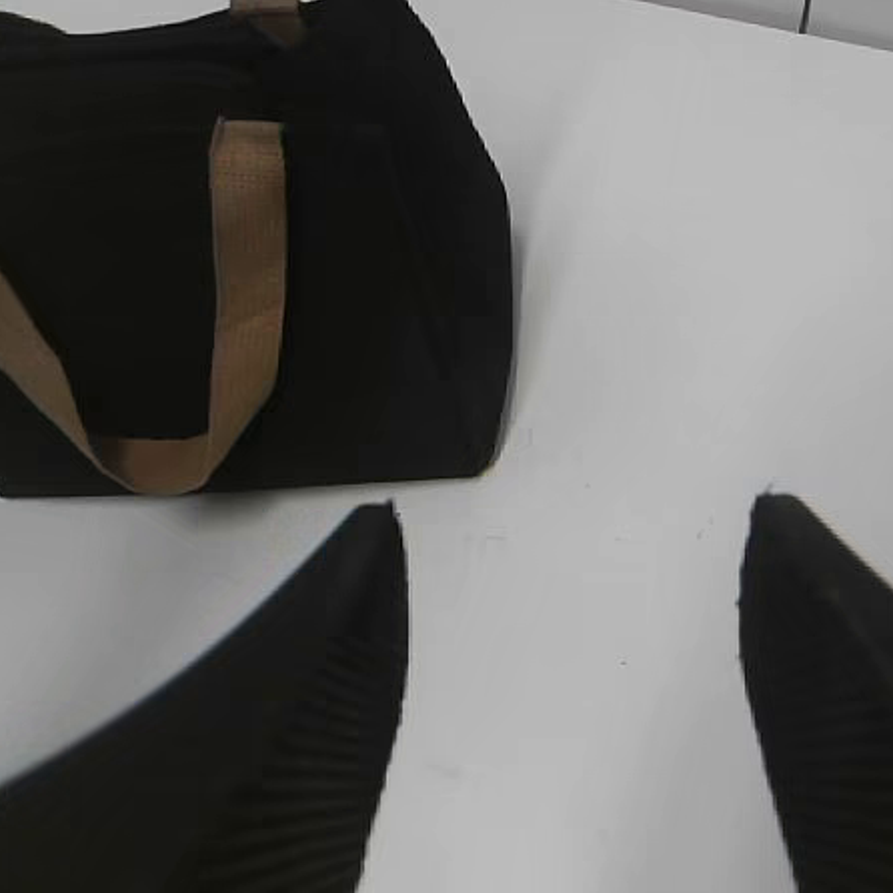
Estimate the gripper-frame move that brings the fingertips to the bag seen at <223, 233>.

124 mm to the left, then 28 mm down, then 252 mm forward

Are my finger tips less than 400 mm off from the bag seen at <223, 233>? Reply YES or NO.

YES

